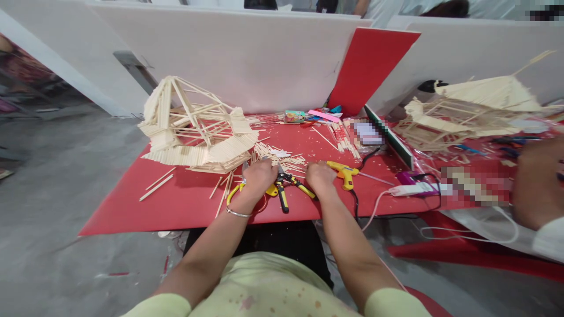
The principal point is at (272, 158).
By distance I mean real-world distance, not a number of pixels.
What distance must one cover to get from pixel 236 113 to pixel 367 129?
48.6 centimetres

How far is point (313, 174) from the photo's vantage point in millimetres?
371

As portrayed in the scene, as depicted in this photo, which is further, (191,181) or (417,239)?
(417,239)

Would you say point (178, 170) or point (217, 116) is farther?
point (178, 170)

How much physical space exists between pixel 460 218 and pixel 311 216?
0.693 meters

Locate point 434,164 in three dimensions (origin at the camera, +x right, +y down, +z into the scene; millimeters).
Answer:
(588, 29, 504)

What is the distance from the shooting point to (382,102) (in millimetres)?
654

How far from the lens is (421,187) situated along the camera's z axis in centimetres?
40.1

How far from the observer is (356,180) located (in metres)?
0.447

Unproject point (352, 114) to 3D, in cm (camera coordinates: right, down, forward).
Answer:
(37.2, -27.6, 64.5)

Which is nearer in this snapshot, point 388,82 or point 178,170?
point 178,170

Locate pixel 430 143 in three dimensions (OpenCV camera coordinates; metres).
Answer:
(0.587, -0.076, 0.514)

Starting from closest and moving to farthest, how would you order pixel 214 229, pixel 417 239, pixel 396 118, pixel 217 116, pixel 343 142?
pixel 214 229
pixel 217 116
pixel 343 142
pixel 396 118
pixel 417 239

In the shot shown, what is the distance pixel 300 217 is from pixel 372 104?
0.766 m

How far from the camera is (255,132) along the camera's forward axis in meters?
0.354

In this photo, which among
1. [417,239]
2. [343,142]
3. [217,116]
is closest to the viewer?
[217,116]

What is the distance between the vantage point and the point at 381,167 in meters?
0.491

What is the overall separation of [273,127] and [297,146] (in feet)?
0.584

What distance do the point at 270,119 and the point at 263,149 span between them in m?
0.237

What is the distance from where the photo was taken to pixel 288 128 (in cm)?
62.4

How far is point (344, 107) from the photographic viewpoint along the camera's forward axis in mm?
628

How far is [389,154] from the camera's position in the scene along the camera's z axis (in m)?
0.520

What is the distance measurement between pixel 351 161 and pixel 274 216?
0.367 meters
